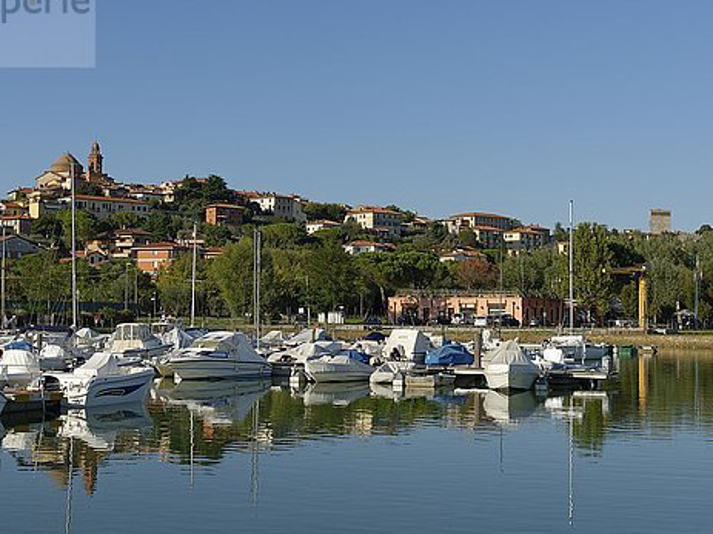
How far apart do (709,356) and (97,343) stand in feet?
131

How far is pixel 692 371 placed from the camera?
5920 cm

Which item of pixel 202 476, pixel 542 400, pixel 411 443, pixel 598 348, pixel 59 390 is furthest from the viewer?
pixel 598 348

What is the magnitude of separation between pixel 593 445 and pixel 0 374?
19868 mm

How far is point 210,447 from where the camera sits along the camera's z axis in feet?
93.8

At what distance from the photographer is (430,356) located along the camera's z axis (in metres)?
52.4

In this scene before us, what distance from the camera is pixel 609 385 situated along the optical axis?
5012 cm

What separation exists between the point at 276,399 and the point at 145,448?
1428 centimetres

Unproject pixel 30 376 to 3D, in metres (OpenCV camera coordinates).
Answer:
(-10.73, 3.59, 37.68)

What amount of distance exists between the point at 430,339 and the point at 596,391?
14.9 meters

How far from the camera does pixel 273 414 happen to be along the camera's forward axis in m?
36.6

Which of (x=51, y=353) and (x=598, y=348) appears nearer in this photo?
(x=51, y=353)

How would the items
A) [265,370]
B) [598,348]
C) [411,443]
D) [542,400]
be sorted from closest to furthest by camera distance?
1. [411,443]
2. [542,400]
3. [265,370]
4. [598,348]

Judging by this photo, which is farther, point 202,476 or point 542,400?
point 542,400

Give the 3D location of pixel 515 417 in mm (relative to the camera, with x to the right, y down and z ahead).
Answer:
(4968, 4731, 36359)

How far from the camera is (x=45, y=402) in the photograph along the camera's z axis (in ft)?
111

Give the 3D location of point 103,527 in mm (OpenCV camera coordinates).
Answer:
(-4122, 4249, 18758)

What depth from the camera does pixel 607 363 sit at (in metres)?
51.3

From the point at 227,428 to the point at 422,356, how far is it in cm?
2370

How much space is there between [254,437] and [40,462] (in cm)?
655

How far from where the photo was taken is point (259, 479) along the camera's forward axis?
23.6m

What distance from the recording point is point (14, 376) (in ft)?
123
